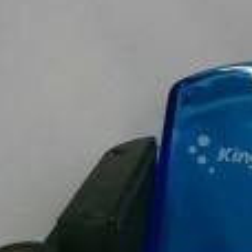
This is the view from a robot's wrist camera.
Prompt: What's the depth to the surface at (113, 195), in cm? Round it.
Response: roughly 8 centimeters

Prompt: Estimate how far from the lens the surface at (34, 160) is. Answer in cm. Round it.
Response: roughly 12 centimeters

Prompt: Checking: how far is the surface at (120, 71) from my camera right now, in cm? Round it.
Response: roughly 13 centimeters

Prompt: Find the distance between the surface at (231, 29) and the camera. Answer in cm. Round it.
Response: roughly 13 centimeters

Prompt: How far is the surface at (34, 160) away from the surface at (231, 29), in cm? Round it.
Response: roughly 6 centimeters

Prompt: Say the depth of the surface at (175, 56). Answer in cm. Round it.
Response: roughly 13 centimeters

Prompt: Looking at this photo, what's the depth of the surface at (93, 49), in cm? Round it.
Response: roughly 13 centimeters

